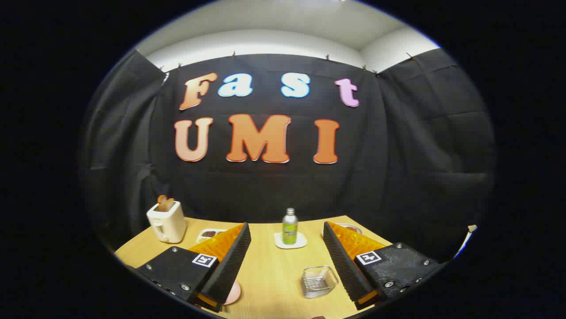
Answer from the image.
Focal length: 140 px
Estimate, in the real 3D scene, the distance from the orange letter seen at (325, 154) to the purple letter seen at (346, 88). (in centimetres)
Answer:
Just about 58.5 cm.
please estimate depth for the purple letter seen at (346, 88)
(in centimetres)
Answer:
Looks like 83.8 cm.
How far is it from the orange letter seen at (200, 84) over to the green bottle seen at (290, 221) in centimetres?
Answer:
Estimated: 109.6 cm.
